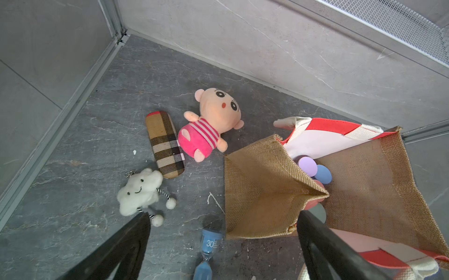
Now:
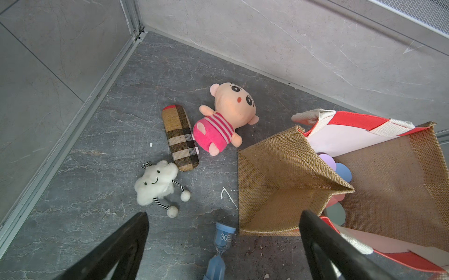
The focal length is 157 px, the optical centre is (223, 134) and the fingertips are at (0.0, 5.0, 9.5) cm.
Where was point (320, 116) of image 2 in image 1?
[297, 123]
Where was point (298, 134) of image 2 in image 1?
[276, 142]
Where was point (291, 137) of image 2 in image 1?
[270, 144]
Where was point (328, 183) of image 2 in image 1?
[306, 187]
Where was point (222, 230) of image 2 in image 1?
[208, 236]
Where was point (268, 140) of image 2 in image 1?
[251, 146]
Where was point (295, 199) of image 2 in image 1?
[276, 204]
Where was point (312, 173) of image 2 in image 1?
[291, 179]
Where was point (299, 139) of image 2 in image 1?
[278, 147]
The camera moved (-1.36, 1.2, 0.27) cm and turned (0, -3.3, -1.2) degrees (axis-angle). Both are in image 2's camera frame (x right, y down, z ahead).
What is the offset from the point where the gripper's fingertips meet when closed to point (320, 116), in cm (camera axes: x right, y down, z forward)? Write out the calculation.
In image 1: (297, 123)
Lens distortion: small, but non-square pixels can throw off triangulation
Depth ≈ 20.8 cm
Right of the camera ≈ 12.9 cm
Down from the camera ≈ -2.2 cm
Offset = (right, down, depth) - fingertips = (12.9, -2.2, 20.8) - (0.0, 5.0, 9.5) = (12.9, -7.2, 11.3) cm
If I closed now, would that point be between the fingertips? no
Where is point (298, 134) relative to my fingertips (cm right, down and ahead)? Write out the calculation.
In image 1: (276, 142)
Lens distortion: small
Corrected for the turn = (276, 142) rotated by (0, 3.3, 1.2) degrees = (286, 143)
Disparity in x = 286 - 298 = -12 px
Pixels from centre = 286 - 223 = 63 px
Depth = (focal length * move right - pixels from centre * move ahead) / disparity = (157 * (-1.36) - 63 * 0.27) / (-12) = (-213.52 - 17.01) / (-12) = -230.53 / (-12) = 19.2 cm
Right of the camera = (x - centre x) * depth / focal length = (298 - 223) * 19.2 / 157 = 9.2 cm
Down from the camera = (y - centre y) * depth / focal length = (134 - 134) * 19.2 / 157 = 0.0 cm
Offset = (right, down, depth) - fingertips = (9.2, 0.0, 19.2) - (0.0, 5.0, 9.5) = (9.2, -5.0, 9.7) cm
If I closed now, would that point be between the fingertips? no
